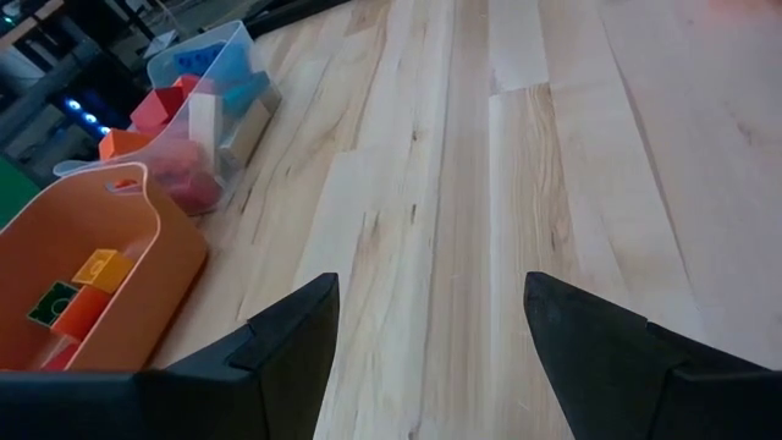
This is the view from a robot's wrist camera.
Query: Determine whether the orange block located at (77,319) must be displaced right or left in the image frame to align with the gripper.
Result: right
Query: Would you say the red block located at (155,110) is to the right of my fingertips? True or false?
Result: false
Query: If the gripper has to get closer to the red block located at (155,110), which way should it move vertically in the image, down or up?
Result: up
Query: For the orange block located at (77,319) to reach the red block located at (155,110), which vertical direction in the image does it need to move?
Result: up
Query: If someone dragged the orange block located at (77,319) to the red block located at (155,110), would that drag bring the object closer to the camera or farther from it?
Result: farther
